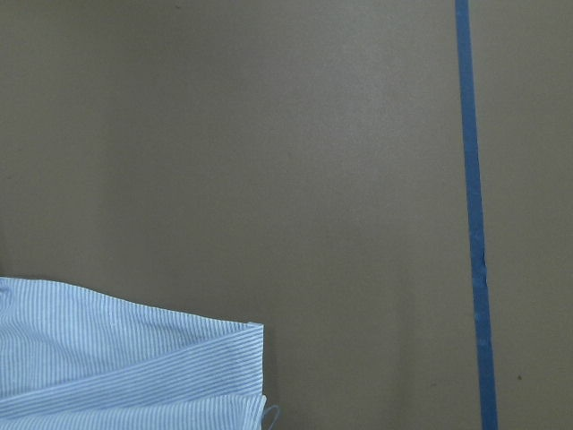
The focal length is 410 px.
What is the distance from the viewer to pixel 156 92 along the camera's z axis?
303 mm

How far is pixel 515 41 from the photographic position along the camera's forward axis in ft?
1.01

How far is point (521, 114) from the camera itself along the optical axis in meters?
0.30

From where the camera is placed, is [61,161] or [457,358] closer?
[457,358]

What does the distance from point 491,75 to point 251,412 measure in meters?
0.29

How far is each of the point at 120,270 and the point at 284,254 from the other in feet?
0.36

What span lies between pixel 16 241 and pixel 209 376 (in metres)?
0.16

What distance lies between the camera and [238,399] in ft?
0.84

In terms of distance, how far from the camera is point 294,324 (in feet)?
0.89

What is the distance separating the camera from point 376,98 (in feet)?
0.99

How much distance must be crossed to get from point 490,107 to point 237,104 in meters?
0.18

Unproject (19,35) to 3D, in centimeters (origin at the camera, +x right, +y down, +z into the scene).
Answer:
(-20.4, -13.6, 31.3)

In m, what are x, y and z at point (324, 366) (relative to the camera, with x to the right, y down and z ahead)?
(0.024, 0.098, 0.266)

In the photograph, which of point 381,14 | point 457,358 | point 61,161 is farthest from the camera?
point 381,14

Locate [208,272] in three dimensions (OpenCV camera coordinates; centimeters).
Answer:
(-5.3, 4.0, 27.8)

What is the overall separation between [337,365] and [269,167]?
0.14 meters

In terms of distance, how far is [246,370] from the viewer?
0.26m

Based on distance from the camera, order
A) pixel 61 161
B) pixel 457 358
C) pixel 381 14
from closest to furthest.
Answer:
pixel 457 358, pixel 61 161, pixel 381 14

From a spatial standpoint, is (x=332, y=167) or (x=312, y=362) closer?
(x=312, y=362)

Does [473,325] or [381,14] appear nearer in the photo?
[473,325]

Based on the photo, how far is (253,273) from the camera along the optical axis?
0.910ft

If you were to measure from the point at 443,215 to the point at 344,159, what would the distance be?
78mm

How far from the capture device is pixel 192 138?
296 millimetres
